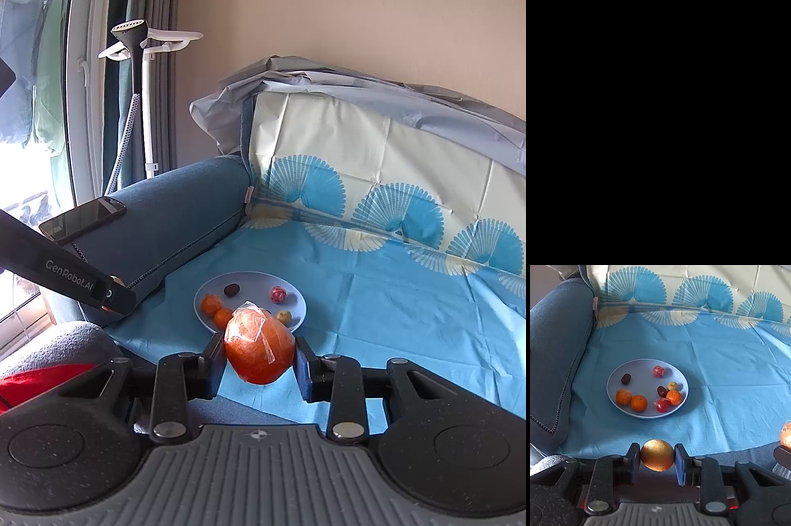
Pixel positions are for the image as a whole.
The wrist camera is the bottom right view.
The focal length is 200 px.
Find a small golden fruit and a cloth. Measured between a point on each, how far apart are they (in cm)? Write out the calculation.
Small golden fruit: at (657, 455), depth ≈ 12.8 cm
Cloth: at (744, 381), depth ≈ 54.9 cm
Difference in the image plane ≈ 27.0 cm
Depth difference = 54.9 − 12.8 = 42.1 cm
Straight-line distance = √(difference in the image plane² + depth difference²) = √(27.0² + 42.1²) = 50.0 cm
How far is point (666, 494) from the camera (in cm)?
33.6
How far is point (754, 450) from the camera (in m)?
0.40
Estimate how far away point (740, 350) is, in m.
0.65
